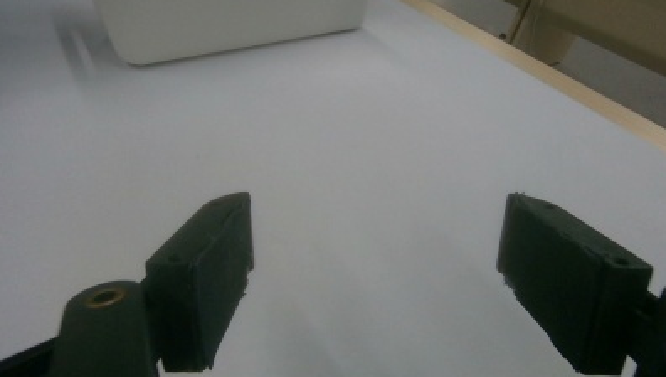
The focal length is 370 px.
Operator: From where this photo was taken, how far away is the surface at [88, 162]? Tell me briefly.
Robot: It's roughly 9.6 inches from the lens.
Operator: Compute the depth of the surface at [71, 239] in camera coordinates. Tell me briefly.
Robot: Maybe 8.0 inches.
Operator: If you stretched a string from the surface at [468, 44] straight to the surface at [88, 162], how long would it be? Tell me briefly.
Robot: approx 16.0 inches
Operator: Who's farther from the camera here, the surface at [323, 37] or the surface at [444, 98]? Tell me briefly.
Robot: The farther one is the surface at [323, 37].
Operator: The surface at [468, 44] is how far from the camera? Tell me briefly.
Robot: It's roughly 17.1 inches from the lens.
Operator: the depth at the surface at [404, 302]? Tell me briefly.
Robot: Roughly 7.7 inches from the viewpoint.
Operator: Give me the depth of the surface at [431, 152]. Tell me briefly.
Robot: Maybe 11.3 inches.
